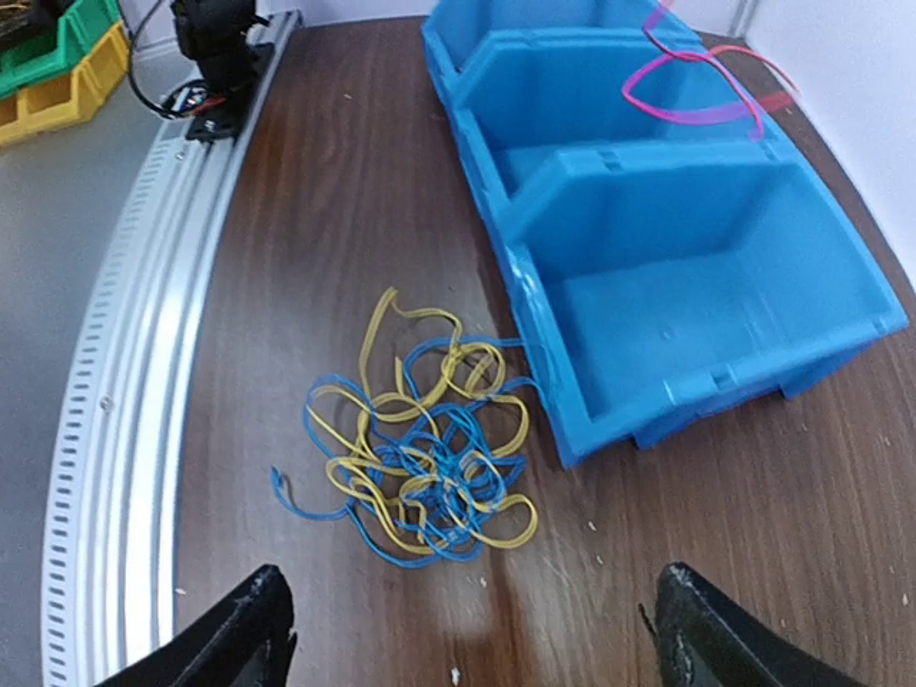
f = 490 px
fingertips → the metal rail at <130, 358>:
36 cm
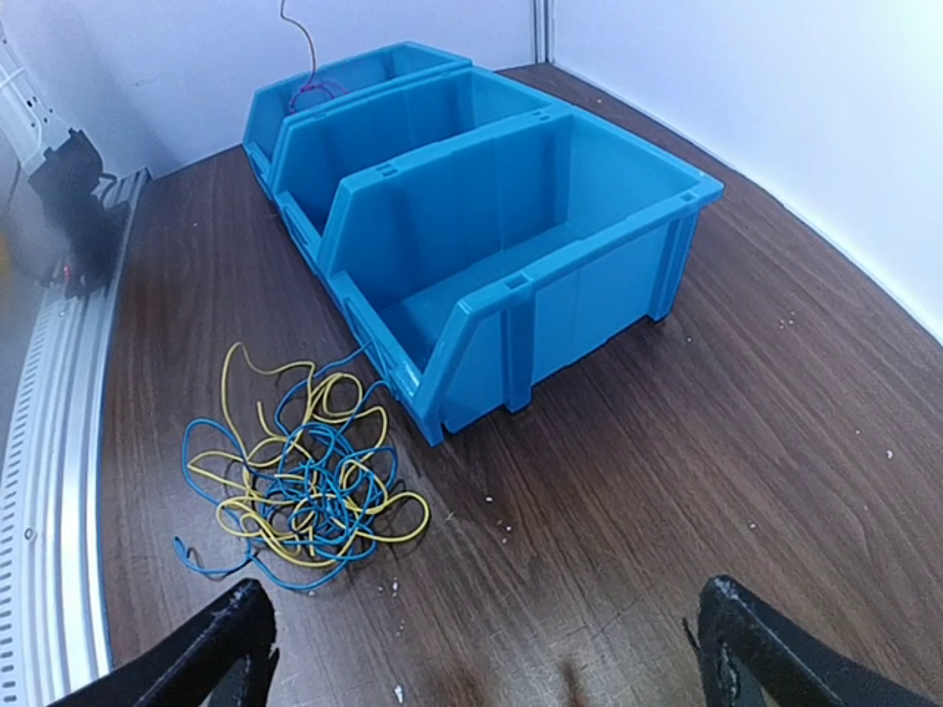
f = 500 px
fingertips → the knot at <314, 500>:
22 cm
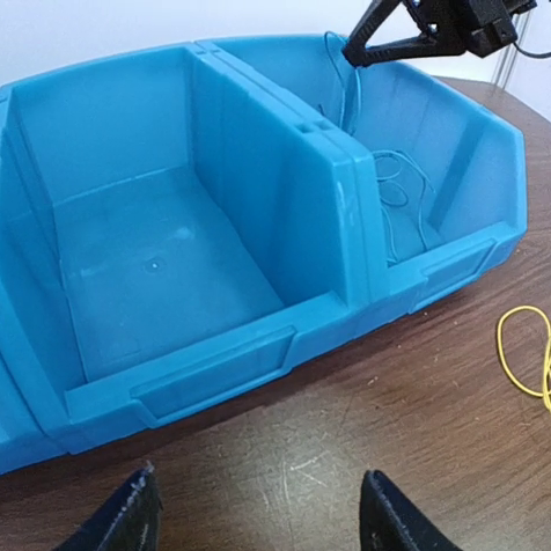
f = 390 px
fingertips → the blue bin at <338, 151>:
13 cm
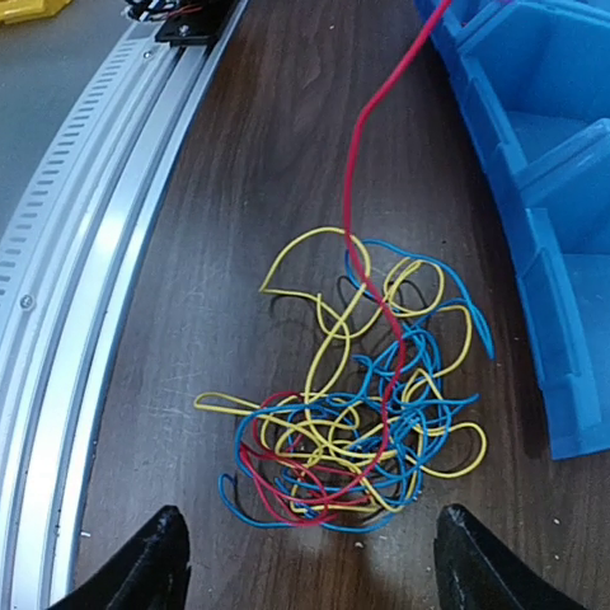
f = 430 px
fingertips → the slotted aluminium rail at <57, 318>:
23 cm
